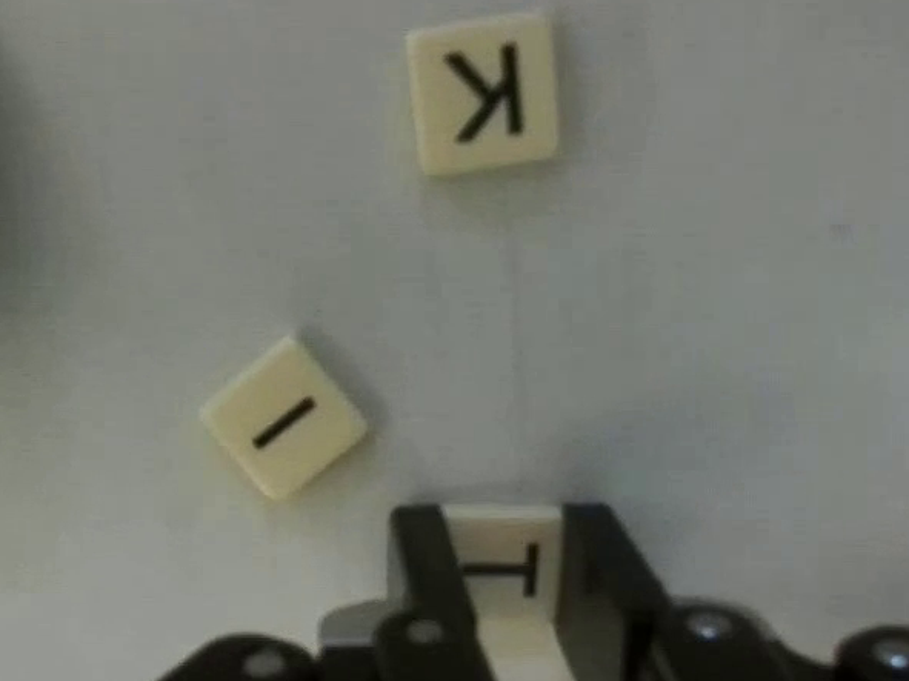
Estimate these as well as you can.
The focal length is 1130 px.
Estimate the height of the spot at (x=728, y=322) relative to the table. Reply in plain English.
Relative to the table, the height of the spot at (x=728, y=322) is 0 mm.
